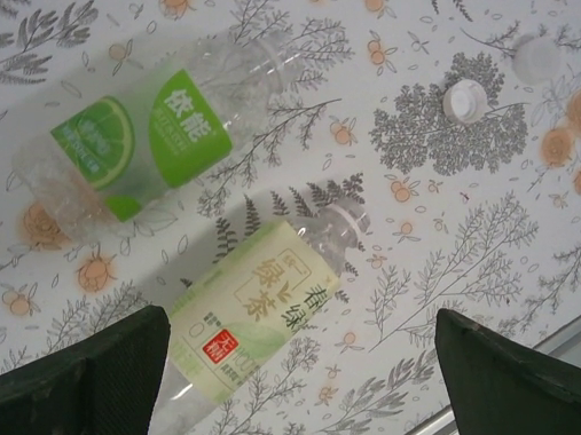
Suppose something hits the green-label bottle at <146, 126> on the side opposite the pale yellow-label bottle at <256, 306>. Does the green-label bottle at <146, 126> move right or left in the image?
right
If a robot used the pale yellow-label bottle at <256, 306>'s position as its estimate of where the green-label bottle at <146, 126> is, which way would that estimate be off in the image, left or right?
right
